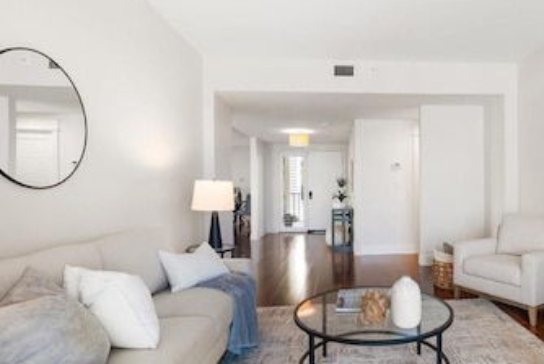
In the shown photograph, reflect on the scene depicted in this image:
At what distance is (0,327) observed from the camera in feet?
4.64

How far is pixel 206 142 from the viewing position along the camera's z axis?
461 cm

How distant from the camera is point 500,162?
4079 mm

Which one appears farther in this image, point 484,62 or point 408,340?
point 484,62

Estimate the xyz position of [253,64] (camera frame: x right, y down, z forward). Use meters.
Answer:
(-0.12, -1.35, 4.40)

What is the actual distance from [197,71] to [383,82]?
209cm

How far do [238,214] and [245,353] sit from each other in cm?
711

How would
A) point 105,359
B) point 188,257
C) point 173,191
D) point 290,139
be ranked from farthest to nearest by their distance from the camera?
point 290,139
point 173,191
point 188,257
point 105,359

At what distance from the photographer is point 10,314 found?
1.45m

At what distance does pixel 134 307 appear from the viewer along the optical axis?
1.79m

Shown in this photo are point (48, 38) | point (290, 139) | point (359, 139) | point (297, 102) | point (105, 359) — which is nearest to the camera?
point (105, 359)

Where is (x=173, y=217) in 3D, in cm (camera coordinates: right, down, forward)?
(-83, 34, 386)

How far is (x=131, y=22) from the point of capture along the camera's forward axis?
122 inches

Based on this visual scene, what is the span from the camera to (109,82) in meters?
2.89

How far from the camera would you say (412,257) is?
18.6 ft

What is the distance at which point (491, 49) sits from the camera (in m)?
3.54

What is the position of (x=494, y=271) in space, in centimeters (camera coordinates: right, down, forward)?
(201, 81, 289)

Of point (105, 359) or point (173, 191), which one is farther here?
point (173, 191)

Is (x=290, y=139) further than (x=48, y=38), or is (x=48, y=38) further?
(x=290, y=139)

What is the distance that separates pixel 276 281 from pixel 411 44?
319 cm

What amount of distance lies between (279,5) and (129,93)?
4.39ft

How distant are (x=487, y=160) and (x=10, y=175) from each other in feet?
16.0

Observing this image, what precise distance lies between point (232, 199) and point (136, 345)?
7.28 ft
